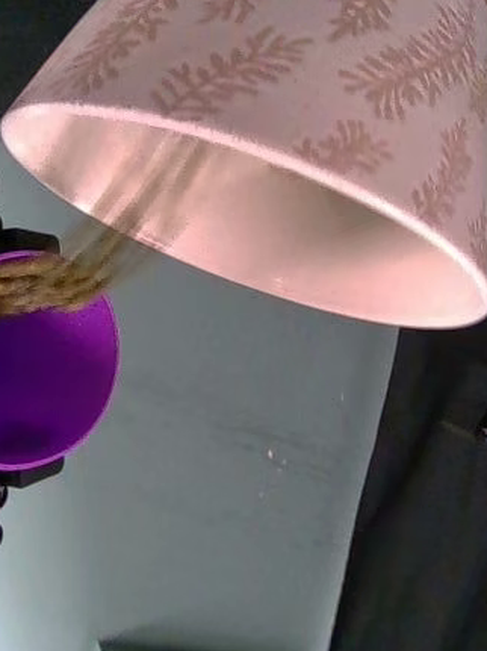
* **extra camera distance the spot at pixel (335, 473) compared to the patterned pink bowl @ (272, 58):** 809 millimetres
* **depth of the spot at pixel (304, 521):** 896 millimetres
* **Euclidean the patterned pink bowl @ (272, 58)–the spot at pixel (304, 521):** 864 millimetres
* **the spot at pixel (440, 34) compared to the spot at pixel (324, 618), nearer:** The spot at pixel (440, 34)
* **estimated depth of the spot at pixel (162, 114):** 103 millimetres
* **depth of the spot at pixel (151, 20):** 116 millimetres
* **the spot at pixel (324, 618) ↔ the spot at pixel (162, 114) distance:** 961 millimetres
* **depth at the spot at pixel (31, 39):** 275 millimetres
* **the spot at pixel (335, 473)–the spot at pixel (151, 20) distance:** 864 millimetres
